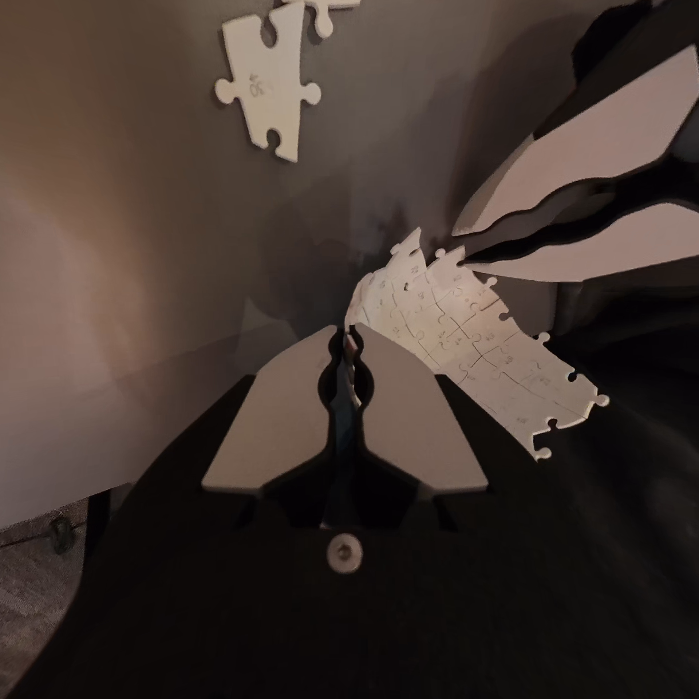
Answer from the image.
**How far from pixel (78, 487) is pixel (55, 319) in cm? No need to be exact.**
9 centimetres.

**How far from pixel (692, 76) is pixel (153, 418) in cm? No need to be exact.**
23 centimetres.

**How far from pixel (67, 523) is pixel (117, 152) in cm? No need to be exact.**
137 centimetres.

**What's the depth of pixel (153, 418) in this frame in cm? No need to be exact.**
14 centimetres.

**From where the camera is, is pixel (67, 523) the more distant one compared to pixel (159, 31)? Write 1 for yes and 0 for no.**
1

**Ranking pixel (78, 487) and pixel (117, 152) by distance from the camera, which comes out farther?**
Pixel (78, 487).

**Give the depth of pixel (55, 319) relative to the camera. In cm, please. No need to be exact.**
10 centimetres.

